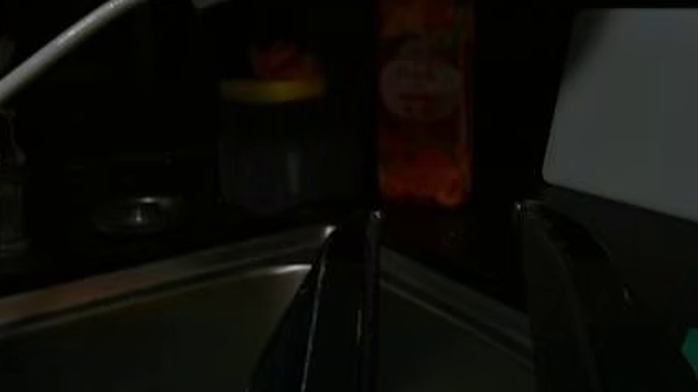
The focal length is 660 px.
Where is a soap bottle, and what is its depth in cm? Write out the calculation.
Position in the image: (426, 23)
Edges: (380, 58), (471, 59)
Span in the image = √((471 − 380)² + (59 − 58)²) = 91 px
Physical span ≈ 8.7 cm
Distance = focal length × physical span / span in the image = 660 × 8.7 / 91 = 63.1 cm
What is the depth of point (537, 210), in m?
0.103
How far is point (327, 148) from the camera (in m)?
0.670
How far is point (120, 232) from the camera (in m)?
0.569
